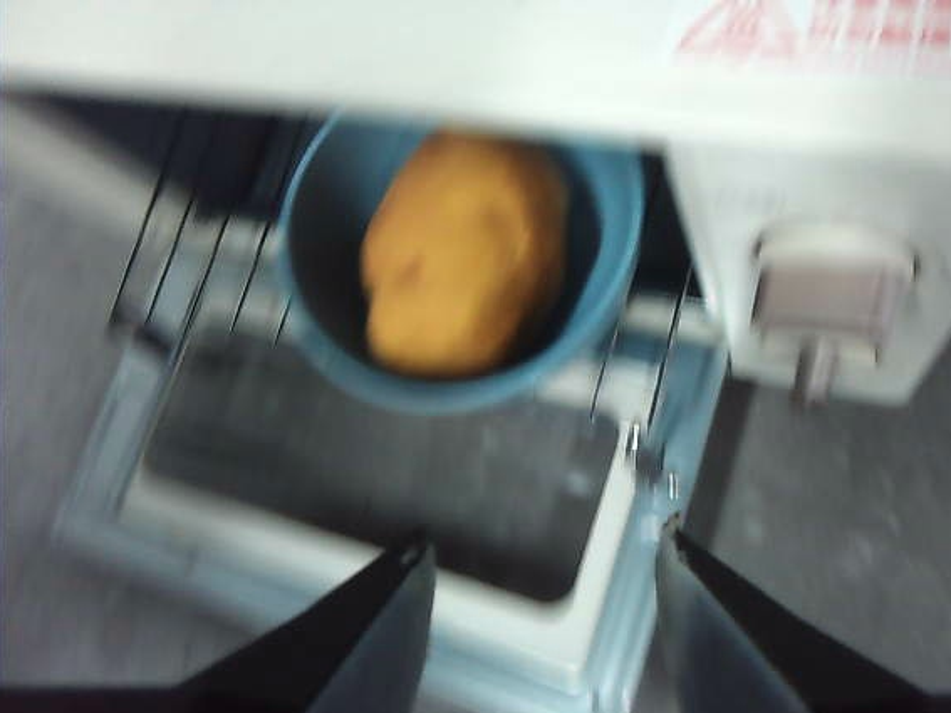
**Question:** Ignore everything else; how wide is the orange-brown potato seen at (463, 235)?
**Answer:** 6.6 cm

